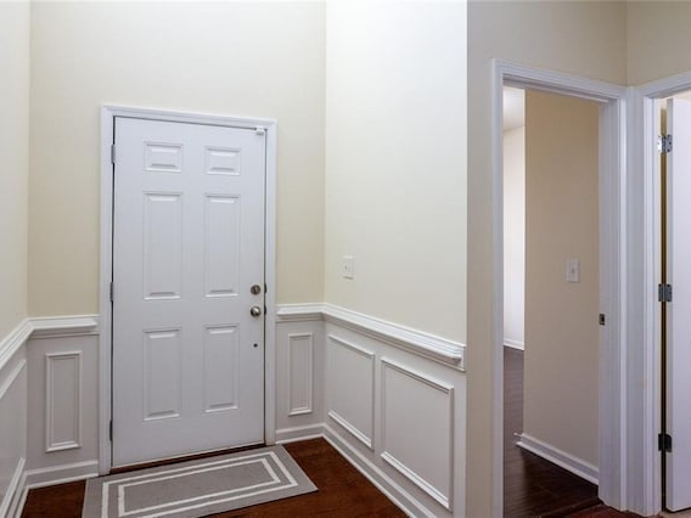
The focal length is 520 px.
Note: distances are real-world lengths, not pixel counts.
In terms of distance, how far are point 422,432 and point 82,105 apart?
254cm

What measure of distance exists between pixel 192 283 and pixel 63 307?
0.70 metres

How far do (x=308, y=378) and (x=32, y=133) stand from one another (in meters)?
2.18

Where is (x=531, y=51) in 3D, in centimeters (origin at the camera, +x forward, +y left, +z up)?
(222, -80, 89)

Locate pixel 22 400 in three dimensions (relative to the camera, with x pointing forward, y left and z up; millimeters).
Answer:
(2682, 1640, -720)

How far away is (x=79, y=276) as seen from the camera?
2964 millimetres

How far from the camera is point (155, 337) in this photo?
3.13 meters

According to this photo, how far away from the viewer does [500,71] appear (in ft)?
7.01

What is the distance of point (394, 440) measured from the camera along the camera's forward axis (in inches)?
104

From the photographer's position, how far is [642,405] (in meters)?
2.43

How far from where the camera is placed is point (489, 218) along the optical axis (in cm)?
213

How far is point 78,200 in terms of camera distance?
2.95 metres

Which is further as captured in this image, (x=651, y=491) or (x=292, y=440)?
(x=292, y=440)

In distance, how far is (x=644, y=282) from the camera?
2.43 meters

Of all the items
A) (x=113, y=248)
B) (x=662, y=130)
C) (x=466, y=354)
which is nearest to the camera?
(x=466, y=354)

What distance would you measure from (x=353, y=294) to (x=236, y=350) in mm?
849

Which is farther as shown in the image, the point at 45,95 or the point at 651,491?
the point at 45,95

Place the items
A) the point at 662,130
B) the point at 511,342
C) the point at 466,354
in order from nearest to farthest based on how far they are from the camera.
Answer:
the point at 466,354 < the point at 662,130 < the point at 511,342

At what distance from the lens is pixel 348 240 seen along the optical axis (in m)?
3.18

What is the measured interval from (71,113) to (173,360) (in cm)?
152

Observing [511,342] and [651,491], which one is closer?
[651,491]

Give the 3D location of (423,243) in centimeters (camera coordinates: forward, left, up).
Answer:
(238, -36, 7)

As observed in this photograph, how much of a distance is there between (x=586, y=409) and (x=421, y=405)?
1.05m
